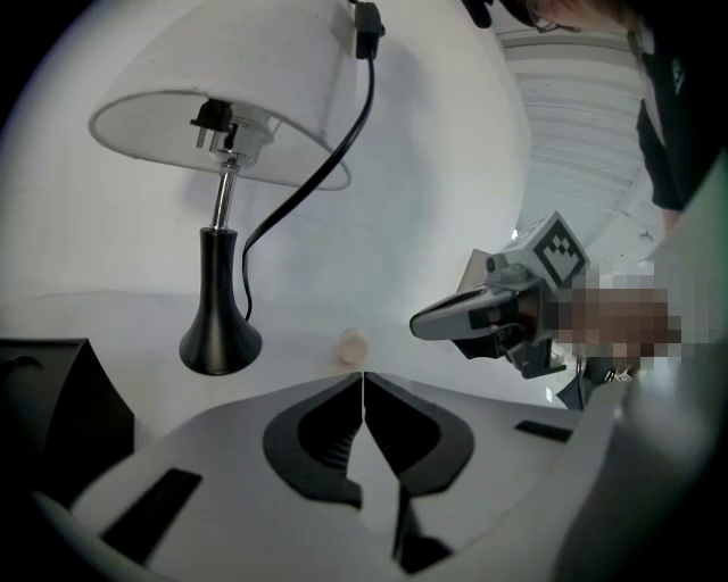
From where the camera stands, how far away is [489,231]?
835 mm

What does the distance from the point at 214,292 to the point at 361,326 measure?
9.52 inches

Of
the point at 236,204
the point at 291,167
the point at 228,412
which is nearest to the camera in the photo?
the point at 228,412

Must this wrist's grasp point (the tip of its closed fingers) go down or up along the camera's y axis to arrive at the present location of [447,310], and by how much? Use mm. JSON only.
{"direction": "up", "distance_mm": 33}

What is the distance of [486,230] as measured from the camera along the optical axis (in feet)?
2.611

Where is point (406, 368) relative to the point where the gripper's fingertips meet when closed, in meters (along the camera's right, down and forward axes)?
(0.057, 0.066, 0.131)

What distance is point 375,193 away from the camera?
0.345 m

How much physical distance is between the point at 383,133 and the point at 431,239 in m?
0.342

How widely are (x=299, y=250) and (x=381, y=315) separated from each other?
325 mm

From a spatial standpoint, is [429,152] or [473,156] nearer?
[429,152]

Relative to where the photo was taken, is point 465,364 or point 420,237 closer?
point 465,364

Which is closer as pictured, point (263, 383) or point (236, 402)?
point (236, 402)

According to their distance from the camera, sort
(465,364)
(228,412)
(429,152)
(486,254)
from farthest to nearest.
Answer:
1. (486,254)
2. (429,152)
3. (465,364)
4. (228,412)

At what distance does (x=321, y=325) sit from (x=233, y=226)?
21.6 cm

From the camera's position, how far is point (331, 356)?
0.222 m

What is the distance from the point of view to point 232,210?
213 mm

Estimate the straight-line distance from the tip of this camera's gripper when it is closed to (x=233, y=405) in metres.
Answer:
0.144

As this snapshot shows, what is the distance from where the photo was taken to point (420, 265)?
0.544m

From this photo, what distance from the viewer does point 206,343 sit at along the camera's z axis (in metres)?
0.130

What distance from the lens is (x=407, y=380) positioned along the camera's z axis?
20.1 cm

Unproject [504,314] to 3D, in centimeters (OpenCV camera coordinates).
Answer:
(13.0, 2.2, 13.1)

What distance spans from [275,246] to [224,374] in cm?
21.6

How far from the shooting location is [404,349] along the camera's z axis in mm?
289

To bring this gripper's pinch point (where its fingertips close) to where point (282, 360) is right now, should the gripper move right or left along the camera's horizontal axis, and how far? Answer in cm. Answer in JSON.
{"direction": "left", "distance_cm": 10.4}

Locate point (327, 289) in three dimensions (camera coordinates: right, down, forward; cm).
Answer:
(-8.0, -0.2, 37.5)

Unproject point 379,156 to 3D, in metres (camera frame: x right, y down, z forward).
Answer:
(0.034, -0.284, 0.309)

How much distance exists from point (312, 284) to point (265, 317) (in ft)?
0.408
